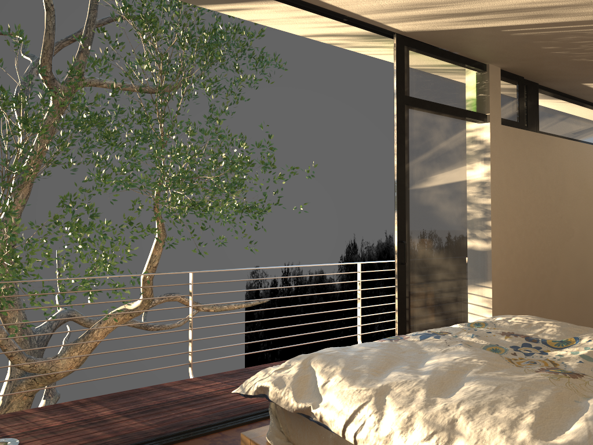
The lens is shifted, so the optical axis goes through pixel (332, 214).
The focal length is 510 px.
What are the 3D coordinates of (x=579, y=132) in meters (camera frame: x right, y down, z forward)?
(2.65, -0.88, 5.48)

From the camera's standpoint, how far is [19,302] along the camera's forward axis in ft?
33.2

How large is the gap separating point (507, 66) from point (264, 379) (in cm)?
350

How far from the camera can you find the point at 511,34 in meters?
3.41

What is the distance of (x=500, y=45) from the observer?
3.71m

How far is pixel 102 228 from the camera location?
6.02 m

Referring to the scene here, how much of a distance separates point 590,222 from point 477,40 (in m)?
2.76

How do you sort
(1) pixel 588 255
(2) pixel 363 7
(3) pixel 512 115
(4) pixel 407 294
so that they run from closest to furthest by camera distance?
1. (2) pixel 363 7
2. (4) pixel 407 294
3. (3) pixel 512 115
4. (1) pixel 588 255

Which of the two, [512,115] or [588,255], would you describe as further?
[588,255]

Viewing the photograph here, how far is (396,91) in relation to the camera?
12.0 feet

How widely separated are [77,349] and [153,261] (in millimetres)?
2459

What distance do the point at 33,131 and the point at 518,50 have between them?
5.07 m

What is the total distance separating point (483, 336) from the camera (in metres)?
2.32

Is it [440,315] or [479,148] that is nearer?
[440,315]

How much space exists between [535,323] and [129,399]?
2.47m

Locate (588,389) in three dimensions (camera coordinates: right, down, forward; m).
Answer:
(0.78, 0.53, 1.56)

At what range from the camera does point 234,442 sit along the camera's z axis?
2.58 m

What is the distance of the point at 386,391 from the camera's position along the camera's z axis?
1.62 metres

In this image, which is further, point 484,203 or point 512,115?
point 512,115

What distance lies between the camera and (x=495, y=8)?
9.65 feet

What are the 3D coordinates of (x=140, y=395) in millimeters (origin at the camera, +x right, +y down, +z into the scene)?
(-1240, 1165, 3305)

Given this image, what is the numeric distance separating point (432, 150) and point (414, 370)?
94.5 inches

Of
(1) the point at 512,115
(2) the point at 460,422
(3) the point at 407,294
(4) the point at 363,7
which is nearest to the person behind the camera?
(2) the point at 460,422
